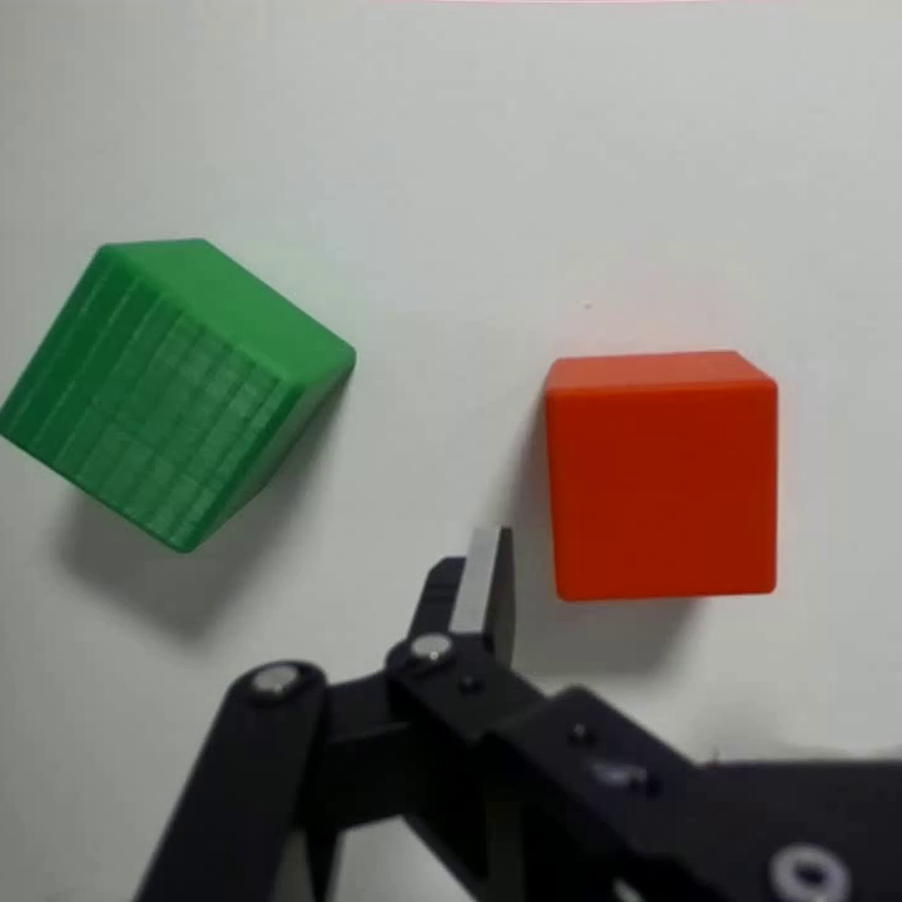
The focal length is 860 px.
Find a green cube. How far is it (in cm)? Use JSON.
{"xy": [162, 388], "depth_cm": 17.8}
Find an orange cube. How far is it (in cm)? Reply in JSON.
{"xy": [662, 494], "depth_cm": 18.3}
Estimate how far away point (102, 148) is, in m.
0.215
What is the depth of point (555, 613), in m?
0.245
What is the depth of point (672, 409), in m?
0.179
